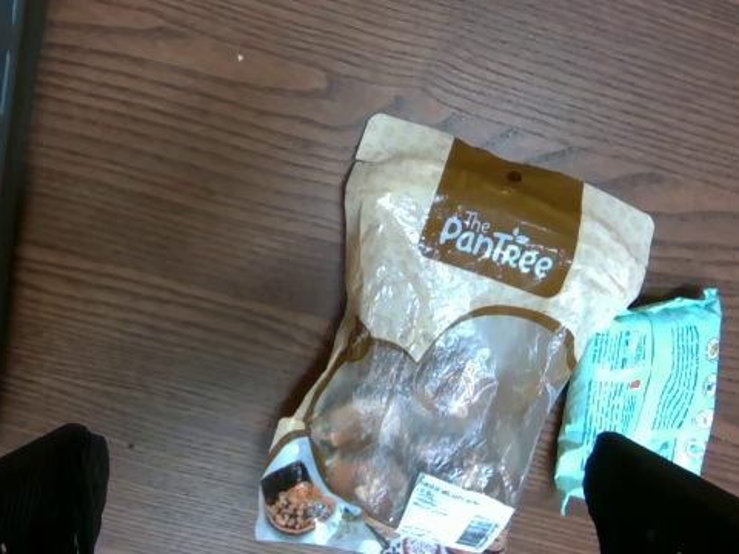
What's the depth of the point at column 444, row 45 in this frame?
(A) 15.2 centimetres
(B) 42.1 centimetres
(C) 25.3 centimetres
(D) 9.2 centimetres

(C)

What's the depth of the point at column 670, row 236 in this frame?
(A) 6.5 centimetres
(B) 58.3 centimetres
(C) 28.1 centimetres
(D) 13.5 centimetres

(C)

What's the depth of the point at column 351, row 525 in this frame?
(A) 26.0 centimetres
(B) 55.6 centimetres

(A)

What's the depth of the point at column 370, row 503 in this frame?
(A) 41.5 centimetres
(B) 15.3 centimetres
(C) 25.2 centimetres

(C)

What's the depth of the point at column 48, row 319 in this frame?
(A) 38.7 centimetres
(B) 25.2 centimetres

(B)

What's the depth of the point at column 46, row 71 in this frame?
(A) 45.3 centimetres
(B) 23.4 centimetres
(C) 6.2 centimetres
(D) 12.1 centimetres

(B)

